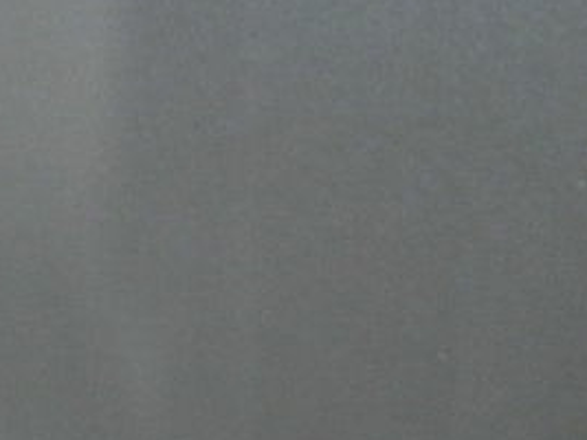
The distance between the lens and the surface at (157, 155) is 18cm.
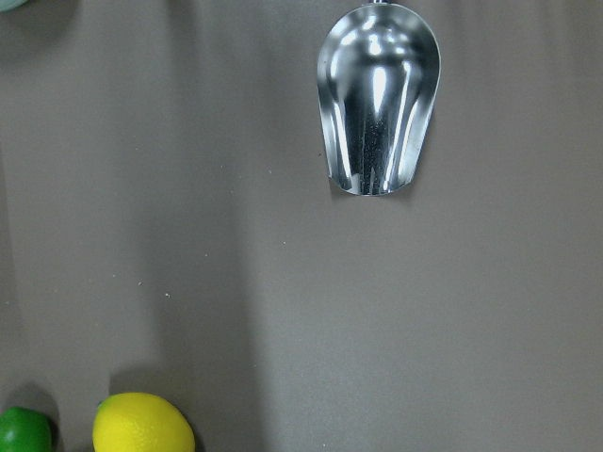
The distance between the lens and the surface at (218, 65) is 38cm.
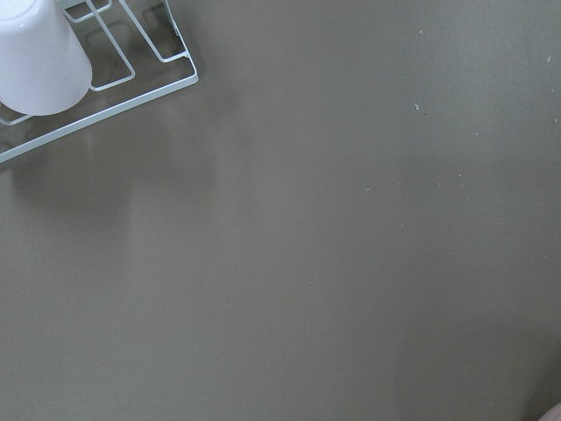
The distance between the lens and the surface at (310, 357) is 39cm.
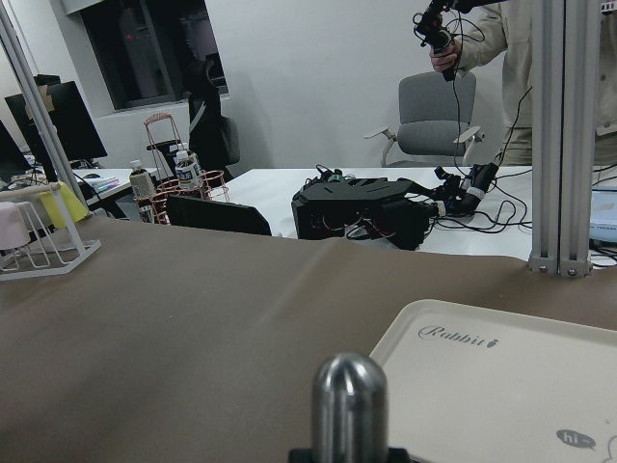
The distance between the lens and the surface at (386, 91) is 267cm.
